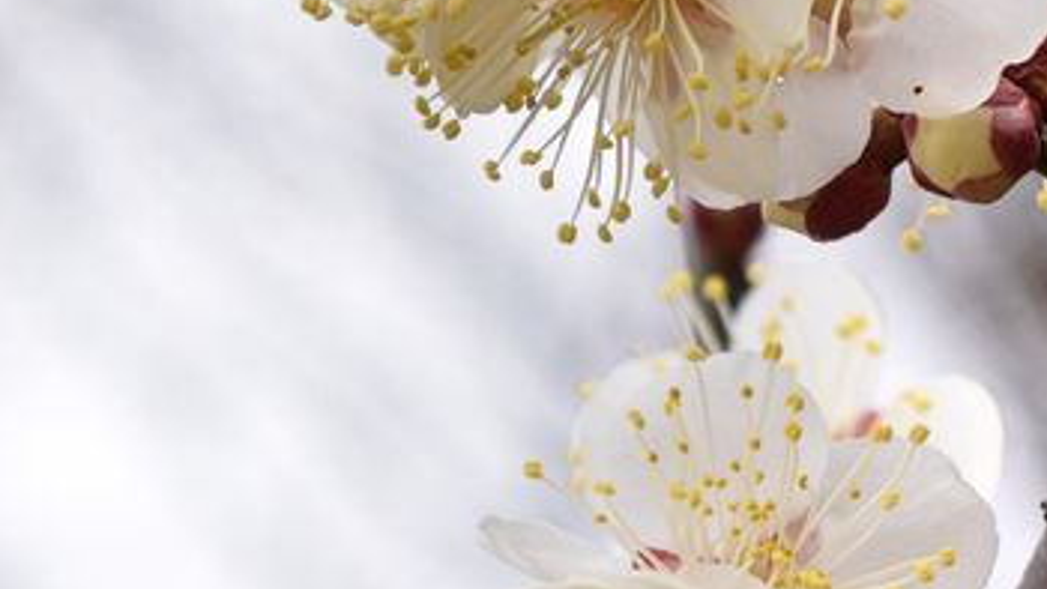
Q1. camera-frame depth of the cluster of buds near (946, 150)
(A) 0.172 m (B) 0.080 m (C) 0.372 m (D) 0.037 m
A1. A

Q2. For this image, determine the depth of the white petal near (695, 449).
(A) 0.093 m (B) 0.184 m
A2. B

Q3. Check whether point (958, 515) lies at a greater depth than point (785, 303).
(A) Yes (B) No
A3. B

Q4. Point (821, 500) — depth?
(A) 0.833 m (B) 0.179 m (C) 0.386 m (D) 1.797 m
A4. B

